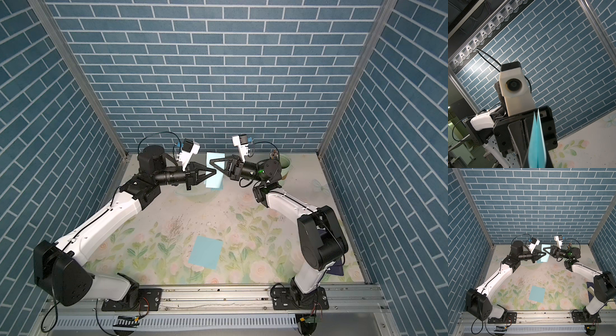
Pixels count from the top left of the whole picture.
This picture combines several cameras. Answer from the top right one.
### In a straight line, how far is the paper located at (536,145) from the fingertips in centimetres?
about 2.4 centimeters

